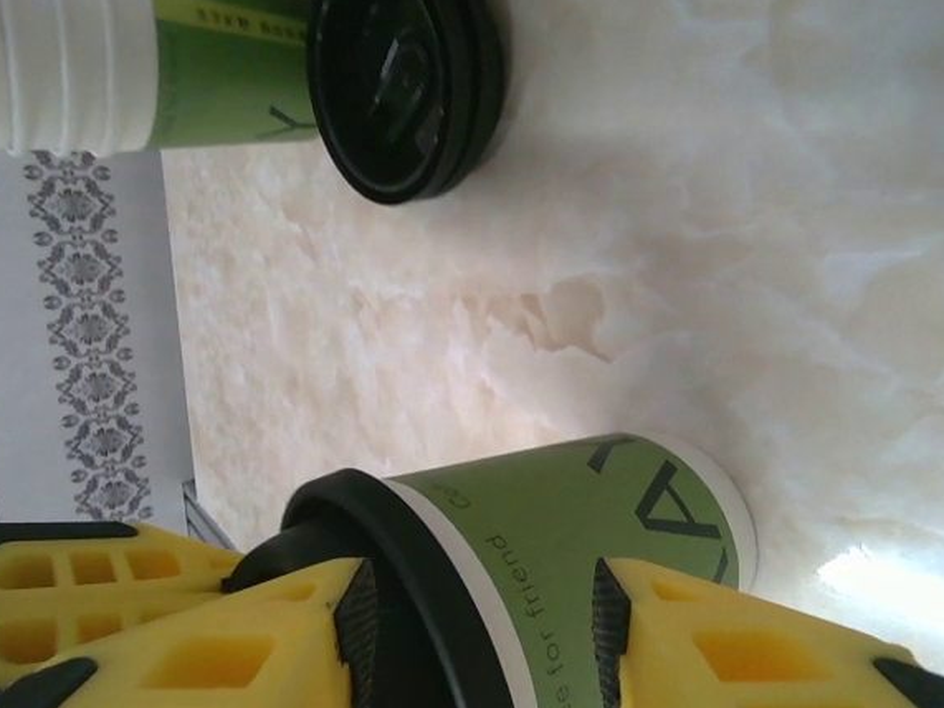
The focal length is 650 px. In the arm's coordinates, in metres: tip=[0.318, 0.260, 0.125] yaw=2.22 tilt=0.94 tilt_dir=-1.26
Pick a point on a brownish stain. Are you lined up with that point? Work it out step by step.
Brownish stain: at (556, 313)
Where the gripper would land if it went straight down: (836, 435)
Error right in the picture ≈ -0.096 m
Error up in the picture ≈ 0.020 m
Picture right, in the arm's axes = (cos(yaw), sin(yaw)) = (cos(2.22), sin(2.22)) = (-0.605, 0.797)
Picture up, in the arm's axes = (-sin(yaw), cos(yaw)) = (-0.797, -0.605)
Move = error right * picture right + error up * picture up = -0.096 * (-0.605, 0.797) + 0.020 * (-0.797, -0.605) = (0.042, -0.089) m
New position = tip + move = (0.318, 0.260) + (0.042, -0.089) = (0.360, 0.171) m
Distance to move = sqrt(0.042^2 + (-0.089)^2) = 0.098 m
Lined up (within 0.02 m)? 0.098 >= 0.02, so no
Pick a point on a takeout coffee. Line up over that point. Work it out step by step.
Takeout coffee: at (581, 561)
Where the gripper would land if it went straight down: (836, 435)
Error right in the picture ≈ -0.021 m
Error up in the picture ≈ -0.019 m
Picture right, in the arm's axes = (cos(yaw), sin(yaw)) = (cos(2.22), sin(2.22)) = (-0.605, 0.797)
Picture up, in the arm's axes = (-sin(yaw), cos(yaw)) = (-0.797, -0.605)
Move = error right * picture right + error up * picture up = -0.021 * (-0.605, 0.797) + (-0.019) * (-0.797, -0.605) = (0.028, -0.005) m
New position = tip + move = (0.318, 0.260) + (0.028, -0.005) = (0.346, 0.255) m
Distance to move = sqrt(0.028^2 + (-0.005)^2) = 0.028 m
Lined up already (within 0.02 m)? 0.028 >= 0.02, so no
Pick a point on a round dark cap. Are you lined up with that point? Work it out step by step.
Round dark cap: at (407, 73)
Where the gripper would land if it went straight down: (836, 435)
Error right in the picture ≈ -0.151 m
Error up in the picture ≈ 0.107 m
Picture right, in the arm's axes = (cos(yaw), sin(yaw)) = (cos(2.22), sin(2.22)) = (-0.605, 0.797)
Picture up, in the arm's axes = (-sin(yaw), cos(yaw)) = (-0.797, -0.605)
Move = error right * picture right + error up * picture up = -0.151 * (-0.605, 0.797) + 0.107 * (-0.797, -0.605) = (0.006, -0.185) m
New position = tip + move = (0.318, 0.260) + (0.006, -0.185) = (0.324, 0.075) m
Distance to move = sqrt(0.006^2 + (-0.185)^2) = 0.185 m
Lined up (within 0.02 m)? 0.185 >= 0.02, so no
